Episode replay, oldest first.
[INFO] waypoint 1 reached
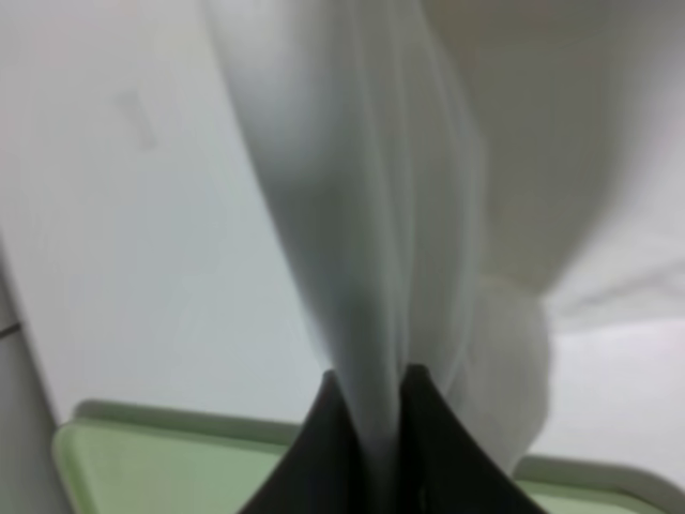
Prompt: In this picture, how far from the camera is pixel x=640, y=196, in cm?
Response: I'd say 22.4 centimeters.

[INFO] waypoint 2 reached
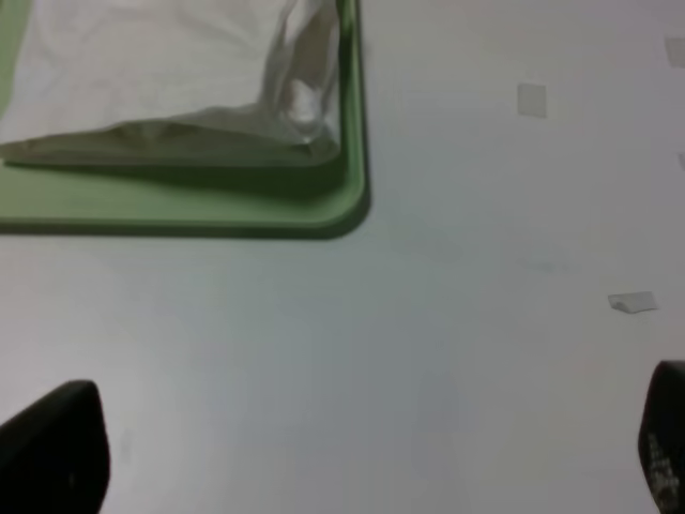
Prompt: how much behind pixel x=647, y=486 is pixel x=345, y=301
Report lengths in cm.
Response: Pixel x=345, y=301 is farther by 30.1 centimeters.

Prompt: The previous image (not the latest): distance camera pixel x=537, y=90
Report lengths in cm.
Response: It's about 23.0 centimeters away.

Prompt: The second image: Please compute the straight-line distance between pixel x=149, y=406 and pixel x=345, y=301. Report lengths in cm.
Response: Approximately 29.2 centimeters.

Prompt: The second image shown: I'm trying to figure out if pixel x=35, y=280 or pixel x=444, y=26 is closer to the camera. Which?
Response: Pixel x=35, y=280 is closer.

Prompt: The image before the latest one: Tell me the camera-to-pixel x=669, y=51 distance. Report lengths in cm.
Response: It's roughly 20.6 centimeters from the lens.

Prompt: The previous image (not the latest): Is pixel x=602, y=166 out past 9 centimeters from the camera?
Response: Yes

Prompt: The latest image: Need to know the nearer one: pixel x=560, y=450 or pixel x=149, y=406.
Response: Pixel x=149, y=406 is closer to the camera.

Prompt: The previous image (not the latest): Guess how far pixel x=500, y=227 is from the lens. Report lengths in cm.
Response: Approximately 25.4 centimeters.

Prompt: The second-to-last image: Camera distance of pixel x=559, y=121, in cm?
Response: 23.0 centimeters.

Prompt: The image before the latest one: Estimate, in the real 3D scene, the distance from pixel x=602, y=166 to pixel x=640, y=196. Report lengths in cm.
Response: It's about 1.6 centimeters.

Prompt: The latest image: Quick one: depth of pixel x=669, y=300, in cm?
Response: Approximately 39.4 centimeters.

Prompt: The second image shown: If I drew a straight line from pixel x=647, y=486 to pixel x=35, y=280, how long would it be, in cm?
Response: Approximately 38.3 centimeters.

